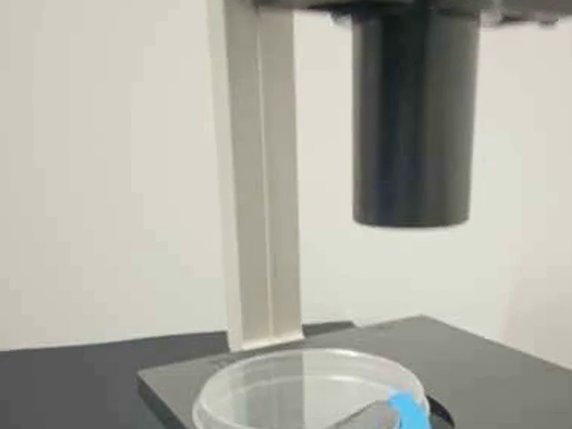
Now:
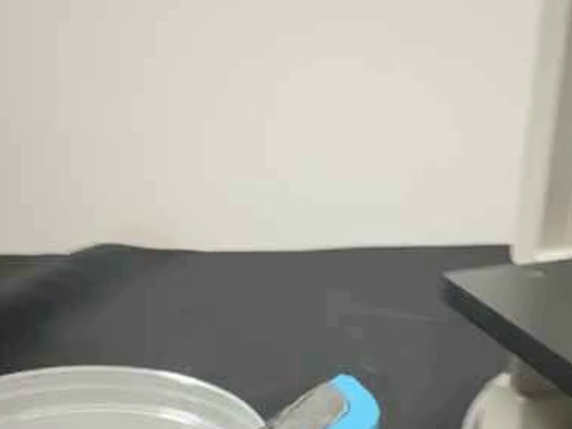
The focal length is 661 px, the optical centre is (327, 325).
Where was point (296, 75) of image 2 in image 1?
[82, 175]
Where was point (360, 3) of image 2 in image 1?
[139, 110]
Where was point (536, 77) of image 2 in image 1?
[222, 194]
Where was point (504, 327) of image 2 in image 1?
[170, 419]
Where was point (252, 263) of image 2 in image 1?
[48, 360]
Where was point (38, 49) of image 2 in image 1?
out of view
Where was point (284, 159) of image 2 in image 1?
[77, 255]
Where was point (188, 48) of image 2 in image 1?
out of view
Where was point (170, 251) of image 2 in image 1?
out of view
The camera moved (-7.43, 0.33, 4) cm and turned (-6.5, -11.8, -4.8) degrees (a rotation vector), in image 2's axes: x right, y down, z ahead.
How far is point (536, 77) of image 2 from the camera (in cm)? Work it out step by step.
In image 1: (222, 194)
Lens distortion: small
Without the rotation = (222, 194) rotated by (6.5, 11.8, 4.8) degrees = (373, 113)
Disparity in x = 373 − 536 = -163 px
Pixels from centre = 373 − 327 = 46 px
Depth = (focal length × move right − pixels from centre × move ahead) / disparity = (661 × (-7.43) − 46 × 4) / (-163) = (-4911.23 − 184) / (-163) = -5095.23 / (-163) = 31.3 cm
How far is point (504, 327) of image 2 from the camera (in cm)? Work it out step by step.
In image 1: (170, 419)
Lens distortion: small
Without the rotation = (170, 419) rotated by (6.5, 11.8, 4.8) degrees = (306, 334)
Disparity in x = 306 − 504 = -198 px
Pixels from centre = 306 − 327 = -21 px
Depth = (focal length × move right − pixels from centre × move ahead) / disparity = (661 × (-7.43) − (-21) × 4) / (-198) = (-4911.23 − (-84)) / (-198) = -4827.23 / (-198) = 24.4 cm
